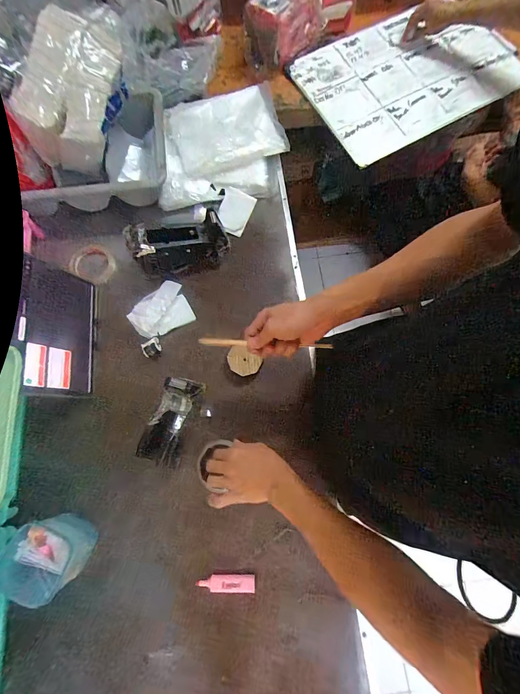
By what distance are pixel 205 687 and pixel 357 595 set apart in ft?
1.260

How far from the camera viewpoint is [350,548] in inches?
14.51

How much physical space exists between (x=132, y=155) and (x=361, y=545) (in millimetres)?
899

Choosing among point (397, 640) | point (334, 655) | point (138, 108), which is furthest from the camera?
point (138, 108)

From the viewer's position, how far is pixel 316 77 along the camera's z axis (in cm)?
87.1

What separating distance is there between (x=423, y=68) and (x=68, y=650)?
4.958 ft

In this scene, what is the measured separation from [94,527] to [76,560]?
0.050 m

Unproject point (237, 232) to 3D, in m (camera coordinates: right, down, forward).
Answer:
(-0.054, -0.265, 0.718)

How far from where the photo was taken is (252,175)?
74.3 cm

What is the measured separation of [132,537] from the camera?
0.554m

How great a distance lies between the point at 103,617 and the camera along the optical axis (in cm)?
52.1

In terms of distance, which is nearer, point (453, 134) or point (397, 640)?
point (397, 640)

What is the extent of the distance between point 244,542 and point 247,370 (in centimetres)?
31.2

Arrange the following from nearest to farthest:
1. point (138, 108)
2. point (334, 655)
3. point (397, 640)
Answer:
1. point (397, 640)
2. point (334, 655)
3. point (138, 108)

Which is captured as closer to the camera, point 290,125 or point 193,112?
point 193,112

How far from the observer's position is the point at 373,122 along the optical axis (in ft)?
2.705

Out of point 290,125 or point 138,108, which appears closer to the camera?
point 138,108

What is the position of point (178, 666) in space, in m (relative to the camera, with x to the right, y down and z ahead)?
(-0.134, 0.525, 0.511)

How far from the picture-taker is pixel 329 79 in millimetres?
863

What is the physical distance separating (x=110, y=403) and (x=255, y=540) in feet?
1.233

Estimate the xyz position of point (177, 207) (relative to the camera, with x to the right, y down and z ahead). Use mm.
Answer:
(-200, -336, 743)

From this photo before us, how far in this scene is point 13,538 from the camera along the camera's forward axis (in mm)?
502

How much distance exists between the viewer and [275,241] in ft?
2.355
